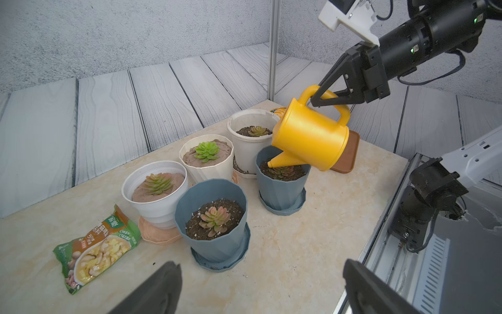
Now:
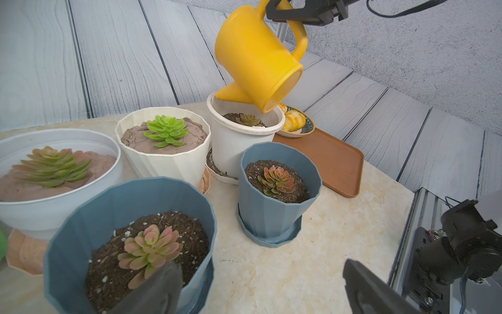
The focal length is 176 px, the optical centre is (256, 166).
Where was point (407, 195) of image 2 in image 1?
[400, 162]
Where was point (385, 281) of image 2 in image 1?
[373, 227]
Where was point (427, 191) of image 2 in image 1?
[421, 155]
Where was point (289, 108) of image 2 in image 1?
hidden
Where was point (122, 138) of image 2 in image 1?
[183, 161]
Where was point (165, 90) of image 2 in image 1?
[193, 119]
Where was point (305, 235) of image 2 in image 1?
[310, 204]
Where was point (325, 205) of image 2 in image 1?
[326, 181]
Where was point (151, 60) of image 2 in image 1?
[181, 101]
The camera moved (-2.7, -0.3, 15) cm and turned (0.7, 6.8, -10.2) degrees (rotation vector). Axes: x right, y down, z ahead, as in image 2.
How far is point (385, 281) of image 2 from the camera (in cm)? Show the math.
Same point in image 1: (373, 227)
Lens distortion: small, but non-square pixels can throw off triangulation
Depth by eye ≈ 33.4 cm
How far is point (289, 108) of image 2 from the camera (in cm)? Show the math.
Same point in image 1: hidden, so can't triangulate
Depth by eye ≈ 71.3 cm
